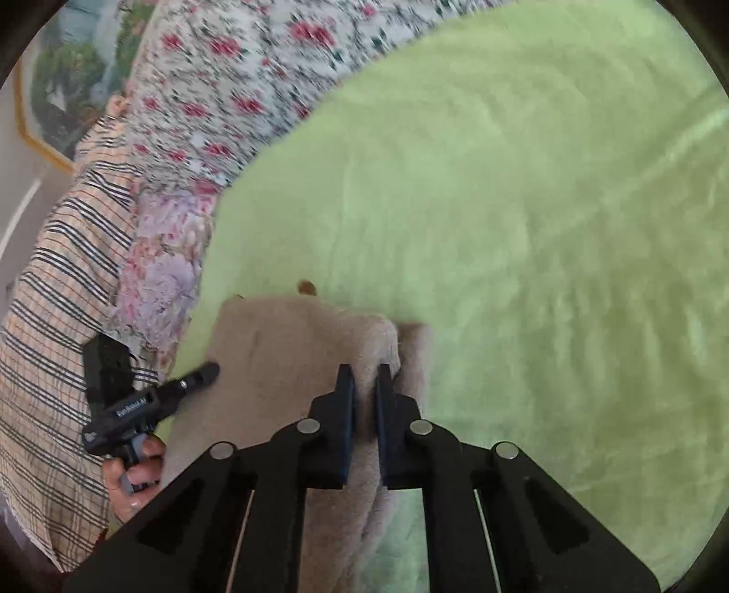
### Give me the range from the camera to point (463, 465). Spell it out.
Six centimetres.

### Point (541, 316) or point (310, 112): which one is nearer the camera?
Point (541, 316).

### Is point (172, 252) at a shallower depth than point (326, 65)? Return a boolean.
False

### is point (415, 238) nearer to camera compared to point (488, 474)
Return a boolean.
False

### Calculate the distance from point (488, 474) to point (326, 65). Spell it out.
Thirty-nine centimetres.

